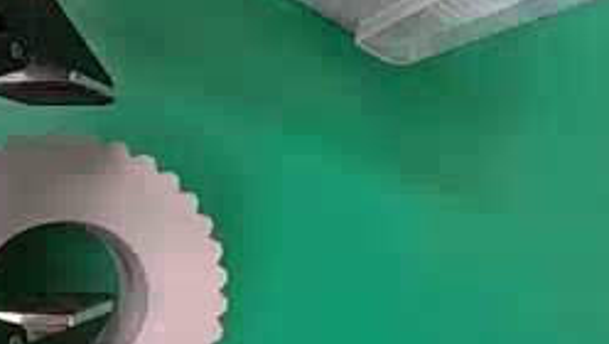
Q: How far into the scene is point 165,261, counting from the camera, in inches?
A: 6.5 in
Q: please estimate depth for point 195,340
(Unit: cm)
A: 16.8 cm
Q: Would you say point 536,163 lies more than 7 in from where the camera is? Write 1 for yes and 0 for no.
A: 1
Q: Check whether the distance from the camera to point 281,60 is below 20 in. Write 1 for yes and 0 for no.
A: 1
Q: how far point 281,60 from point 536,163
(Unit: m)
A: 0.200 m
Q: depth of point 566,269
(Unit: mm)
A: 365 mm
